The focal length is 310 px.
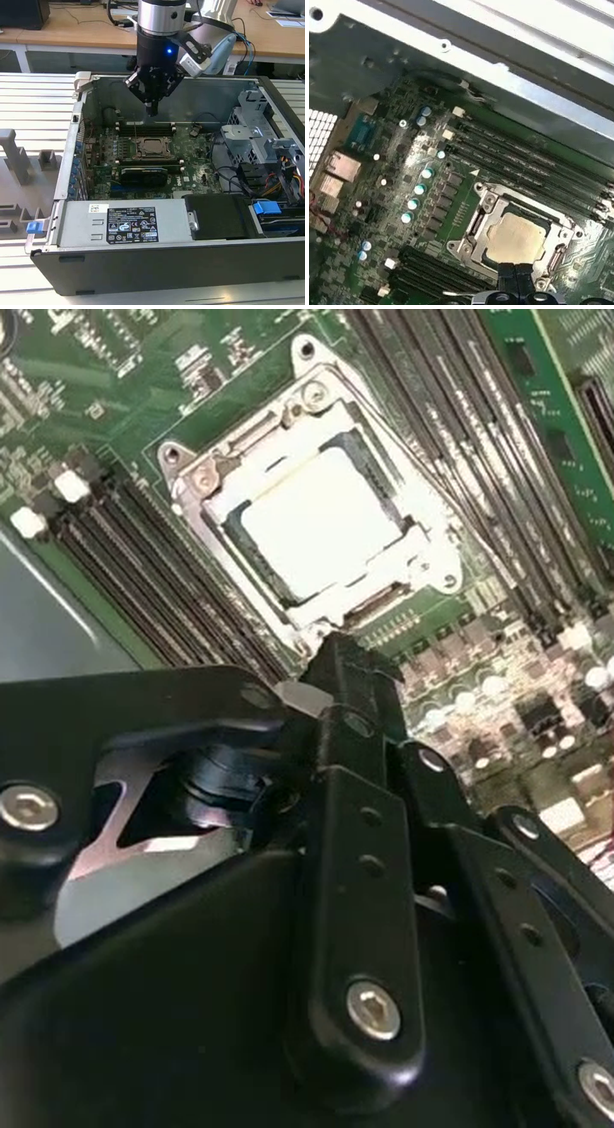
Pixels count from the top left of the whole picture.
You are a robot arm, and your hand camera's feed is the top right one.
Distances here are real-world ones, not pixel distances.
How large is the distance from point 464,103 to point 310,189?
0.451ft

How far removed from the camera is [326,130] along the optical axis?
0.233 m

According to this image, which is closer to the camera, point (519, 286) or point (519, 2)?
point (519, 286)

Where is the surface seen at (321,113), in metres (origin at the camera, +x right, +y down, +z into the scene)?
(-0.093, -0.026, 0.218)

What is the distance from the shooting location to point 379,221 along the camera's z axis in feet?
0.897

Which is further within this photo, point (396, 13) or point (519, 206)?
point (519, 206)

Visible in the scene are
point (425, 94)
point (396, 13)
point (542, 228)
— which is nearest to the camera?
point (396, 13)

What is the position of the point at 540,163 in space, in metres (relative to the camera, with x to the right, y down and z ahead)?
(0.066, 0.009, 0.255)

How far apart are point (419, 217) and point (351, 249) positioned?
66mm

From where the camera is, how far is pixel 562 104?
11.2cm

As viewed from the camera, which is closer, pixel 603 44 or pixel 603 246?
pixel 603 246

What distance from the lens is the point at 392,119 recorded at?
0.895ft

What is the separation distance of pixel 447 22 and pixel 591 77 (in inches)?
2.24

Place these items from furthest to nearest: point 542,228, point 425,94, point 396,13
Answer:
point 425,94 > point 542,228 > point 396,13

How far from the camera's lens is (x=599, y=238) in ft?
0.826

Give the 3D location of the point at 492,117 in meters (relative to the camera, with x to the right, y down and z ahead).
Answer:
(0.027, -0.030, 0.262)

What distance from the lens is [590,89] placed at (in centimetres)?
11.0

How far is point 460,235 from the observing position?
0.869 feet

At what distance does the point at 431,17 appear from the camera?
11.7cm

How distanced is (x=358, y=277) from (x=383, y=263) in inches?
1.12

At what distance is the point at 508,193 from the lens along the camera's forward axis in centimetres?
25.9

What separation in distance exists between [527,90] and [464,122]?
149 millimetres

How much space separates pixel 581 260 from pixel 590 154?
92 millimetres
